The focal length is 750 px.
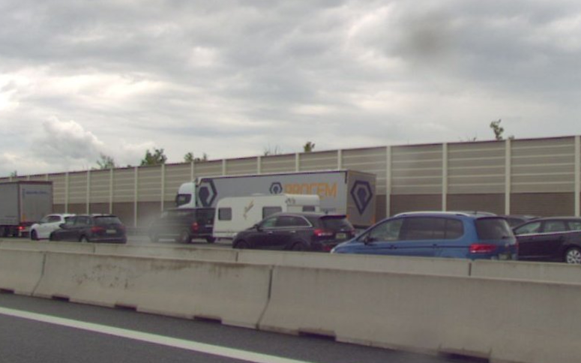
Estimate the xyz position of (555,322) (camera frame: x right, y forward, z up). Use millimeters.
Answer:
(2396, 6550, -1237)

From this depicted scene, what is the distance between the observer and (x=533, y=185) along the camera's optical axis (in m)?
41.3

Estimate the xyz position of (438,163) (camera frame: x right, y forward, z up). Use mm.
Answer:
(9074, 44990, 1042)

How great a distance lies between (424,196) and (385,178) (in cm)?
304

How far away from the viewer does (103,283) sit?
12173 mm

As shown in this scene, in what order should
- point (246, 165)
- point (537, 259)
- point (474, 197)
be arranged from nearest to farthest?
1. point (537, 259)
2. point (474, 197)
3. point (246, 165)

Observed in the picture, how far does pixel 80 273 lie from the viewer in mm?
12749

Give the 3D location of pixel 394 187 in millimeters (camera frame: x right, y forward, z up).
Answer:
(6644, 46845, -338)

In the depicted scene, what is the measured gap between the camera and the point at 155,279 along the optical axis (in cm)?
1114

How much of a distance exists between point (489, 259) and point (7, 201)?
4872cm

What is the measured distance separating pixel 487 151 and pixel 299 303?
3621 centimetres

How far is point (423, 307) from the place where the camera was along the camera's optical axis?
25.1 ft

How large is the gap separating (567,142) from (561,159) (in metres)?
0.94

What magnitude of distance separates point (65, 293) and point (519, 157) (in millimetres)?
33782

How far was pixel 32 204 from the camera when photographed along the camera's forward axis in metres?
55.1

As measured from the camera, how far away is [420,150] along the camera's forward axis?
45816 mm

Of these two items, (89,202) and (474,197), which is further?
(89,202)

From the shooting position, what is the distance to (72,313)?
39.2 feet

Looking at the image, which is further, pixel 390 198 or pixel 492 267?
pixel 390 198

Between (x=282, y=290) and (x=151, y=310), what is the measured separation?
2.52 m

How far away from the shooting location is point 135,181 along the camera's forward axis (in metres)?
66.9

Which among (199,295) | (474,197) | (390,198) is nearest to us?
(199,295)

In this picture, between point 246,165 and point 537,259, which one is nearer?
point 537,259
